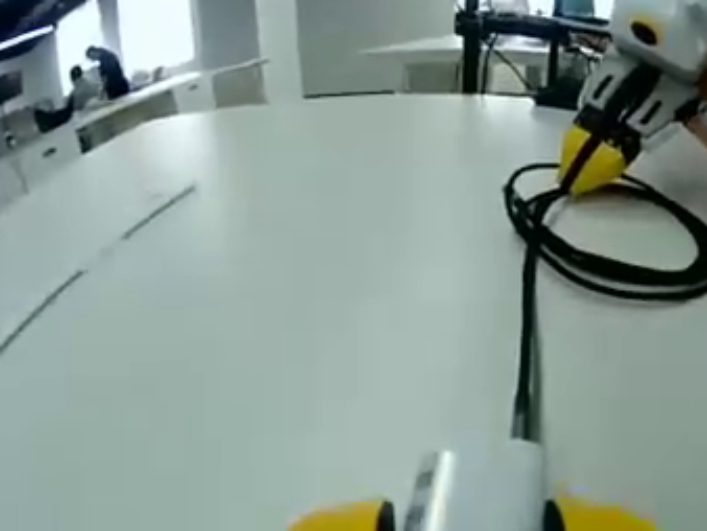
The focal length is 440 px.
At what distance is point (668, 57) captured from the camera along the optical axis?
22.2 cm

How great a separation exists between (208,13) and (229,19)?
330 millimetres

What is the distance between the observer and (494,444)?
10.5 centimetres

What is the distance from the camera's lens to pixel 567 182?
0.964ft

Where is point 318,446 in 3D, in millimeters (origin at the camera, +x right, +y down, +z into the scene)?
(-16, 69, 161)

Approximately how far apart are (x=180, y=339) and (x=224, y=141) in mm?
459

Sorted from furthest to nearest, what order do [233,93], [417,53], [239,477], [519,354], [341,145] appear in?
1. [233,93]
2. [417,53]
3. [341,145]
4. [519,354]
5. [239,477]

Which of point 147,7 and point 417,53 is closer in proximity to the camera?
point 417,53

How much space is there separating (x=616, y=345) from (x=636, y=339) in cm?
1.3

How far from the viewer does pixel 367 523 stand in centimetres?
8.8

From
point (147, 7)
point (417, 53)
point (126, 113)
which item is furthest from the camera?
point (147, 7)

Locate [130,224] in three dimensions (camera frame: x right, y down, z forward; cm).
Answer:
(-22.7, -4.3, 40.3)

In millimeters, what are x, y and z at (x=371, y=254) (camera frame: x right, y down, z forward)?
(11, -7, 278)

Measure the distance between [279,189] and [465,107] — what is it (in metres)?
0.361

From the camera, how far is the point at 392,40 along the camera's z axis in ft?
15.026

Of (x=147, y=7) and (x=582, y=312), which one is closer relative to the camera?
(x=582, y=312)

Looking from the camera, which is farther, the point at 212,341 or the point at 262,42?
the point at 262,42

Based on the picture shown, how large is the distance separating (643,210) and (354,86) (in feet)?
17.068

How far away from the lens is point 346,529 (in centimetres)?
8.6

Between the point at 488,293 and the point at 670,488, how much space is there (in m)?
0.137

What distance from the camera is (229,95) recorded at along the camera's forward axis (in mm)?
3688

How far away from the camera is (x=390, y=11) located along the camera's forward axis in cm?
441.4

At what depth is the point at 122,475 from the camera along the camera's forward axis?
15.9cm
